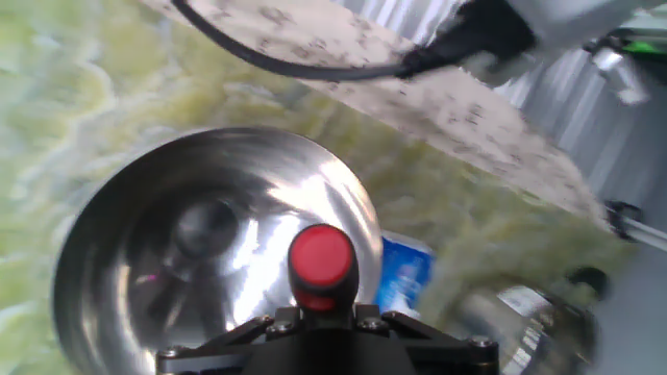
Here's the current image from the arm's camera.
How much distance separates the camera from the spot at (103, 169) (centimeters)? Just the number. Answer: 46.0
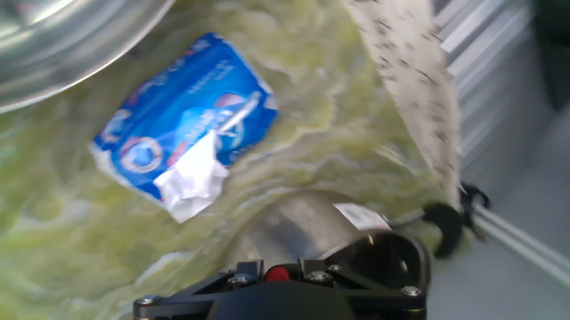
How much distance separates the camera from the spot at (508, 268) (centimeters)? Just the number. Answer: 62.6
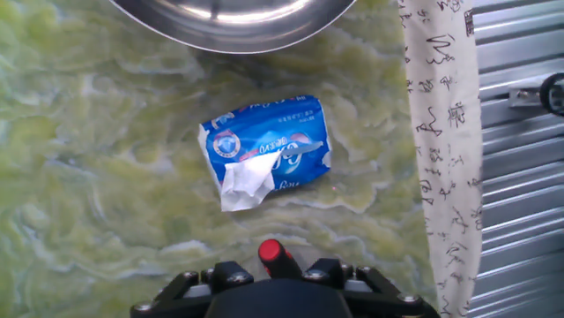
How much distance separates the camera from the spot at (527, 273) (centimeters)? Just the number. Answer: 65.1
